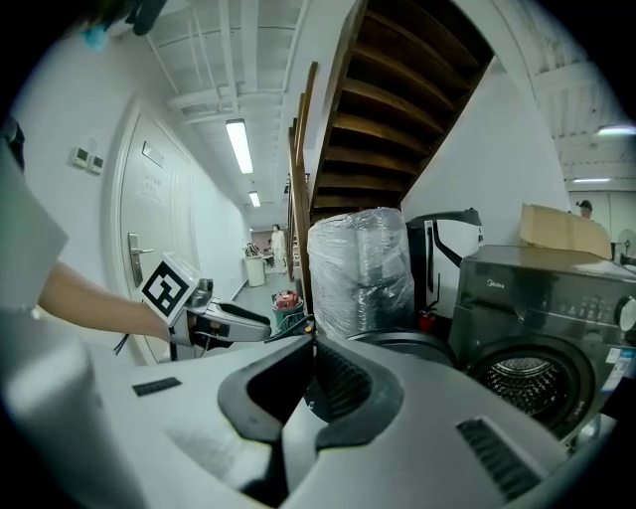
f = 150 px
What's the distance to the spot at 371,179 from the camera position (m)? 1.463
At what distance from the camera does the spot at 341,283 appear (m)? 0.833
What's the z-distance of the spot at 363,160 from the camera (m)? 1.184
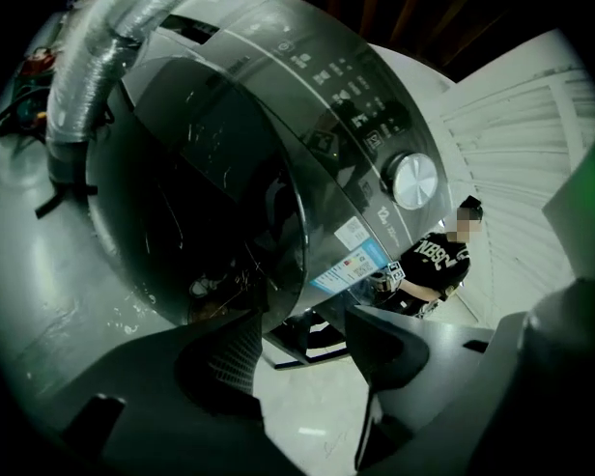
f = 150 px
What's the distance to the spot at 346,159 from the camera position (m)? 0.132
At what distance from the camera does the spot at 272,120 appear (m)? 0.117
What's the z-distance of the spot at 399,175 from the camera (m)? 0.123
